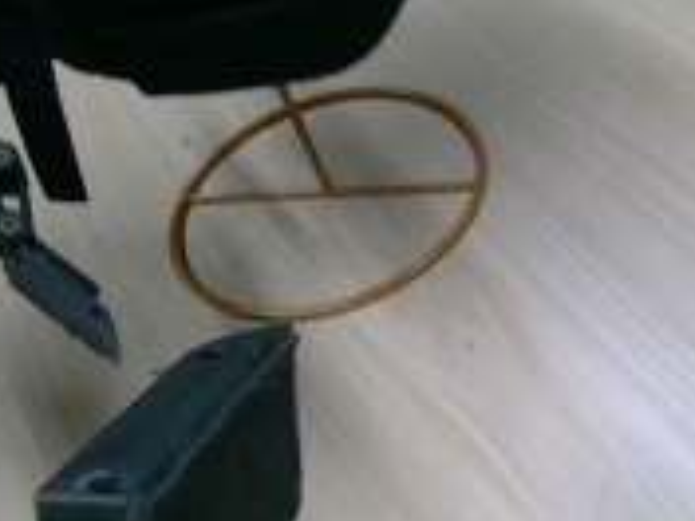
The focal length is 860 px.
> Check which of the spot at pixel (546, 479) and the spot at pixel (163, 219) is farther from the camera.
spot at pixel (163, 219)
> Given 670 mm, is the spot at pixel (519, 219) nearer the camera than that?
yes
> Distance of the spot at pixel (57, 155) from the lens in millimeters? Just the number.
365
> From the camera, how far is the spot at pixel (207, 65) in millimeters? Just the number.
284
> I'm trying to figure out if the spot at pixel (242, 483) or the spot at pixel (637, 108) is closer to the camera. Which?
spot at pixel (242, 483)
